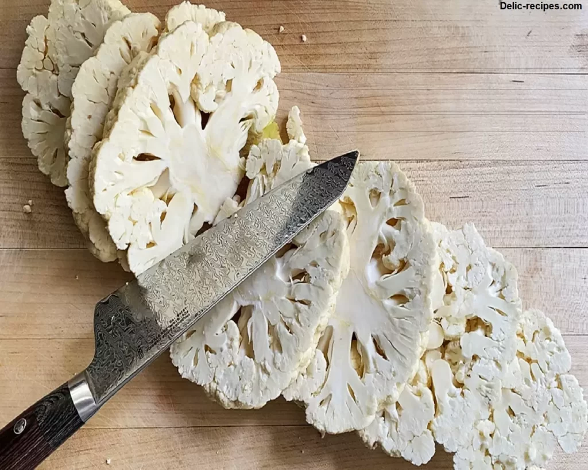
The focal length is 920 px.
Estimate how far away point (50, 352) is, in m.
0.567
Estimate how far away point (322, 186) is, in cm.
53.4
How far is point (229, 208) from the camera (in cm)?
54.7
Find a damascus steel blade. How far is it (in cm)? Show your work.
Pixel: (201, 276)
Opposite edges: (74, 384), (356, 151)
Size in pixels = sqrt((356 - 74)^2 + (384 - 151)^2) = 366 px
Actual size: about 20.9 cm
Depth = focal length * actual size / size in pixels = 920 * 20.9 / 366 = 52.5 cm
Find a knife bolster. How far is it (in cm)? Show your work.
Pixel: (82, 396)
Opposite edges: (76, 375), (89, 419)
Size in pixels = sqrt((89 - 76)^2 + (419 - 375)^2) = 46 px
Actual size: about 2.4 cm
Depth = focal length * actual size / size in pixels = 920 * 2.4 / 46 = 48.0 cm
